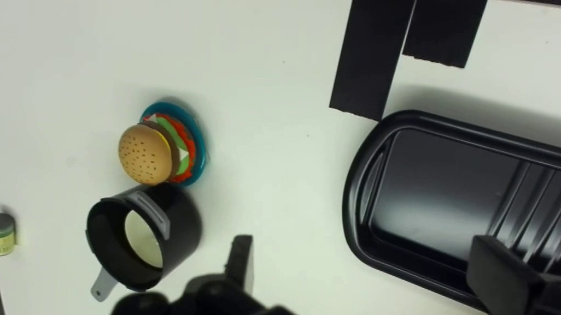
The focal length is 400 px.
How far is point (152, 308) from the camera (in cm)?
10.6
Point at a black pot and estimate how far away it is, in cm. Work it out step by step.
Pixel: (182, 223)
Edges: (90, 249), (201, 224)
Size in pixels = √((201 − 90)² + (249 − 224)²) = 114 px
Actual size ≈ 13.4 cm
Depth = focal length × actual size / size in pixels = 400 × 13.4 / 114 = 47.0 cm
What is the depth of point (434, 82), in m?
0.332
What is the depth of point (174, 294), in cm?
57.8
